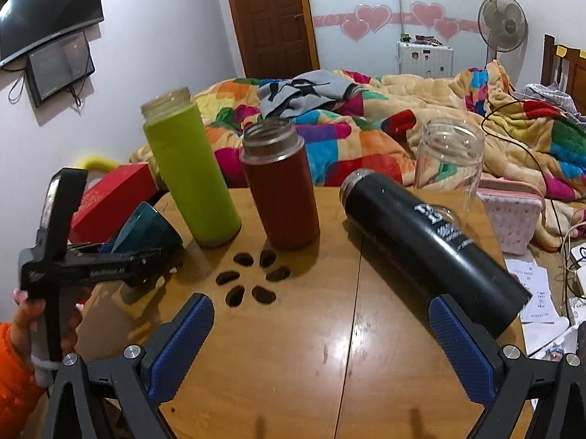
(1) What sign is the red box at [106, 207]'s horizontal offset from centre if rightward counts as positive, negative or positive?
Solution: Negative
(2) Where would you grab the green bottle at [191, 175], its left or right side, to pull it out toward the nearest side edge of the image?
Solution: Left
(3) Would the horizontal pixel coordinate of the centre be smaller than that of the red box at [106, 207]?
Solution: No
